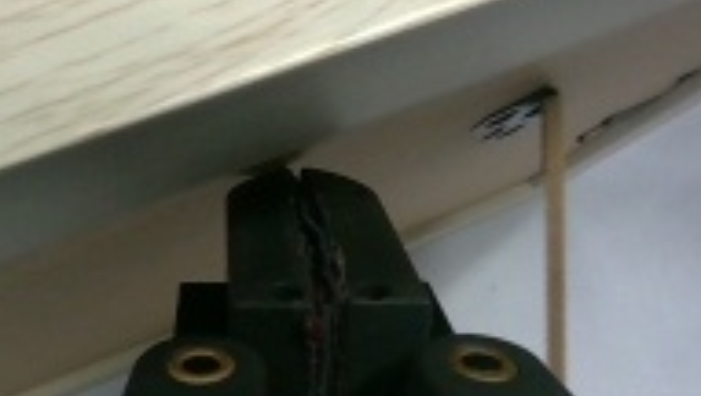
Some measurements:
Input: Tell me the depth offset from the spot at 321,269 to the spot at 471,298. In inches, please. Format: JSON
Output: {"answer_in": 6.9}
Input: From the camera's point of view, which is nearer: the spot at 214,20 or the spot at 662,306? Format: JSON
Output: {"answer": "spot at 214,20"}
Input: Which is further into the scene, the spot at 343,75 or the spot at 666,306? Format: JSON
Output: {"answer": "spot at 666,306"}
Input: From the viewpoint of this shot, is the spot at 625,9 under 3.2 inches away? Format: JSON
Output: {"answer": false}
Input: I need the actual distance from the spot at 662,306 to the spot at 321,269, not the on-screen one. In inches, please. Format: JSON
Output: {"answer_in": 8.4}
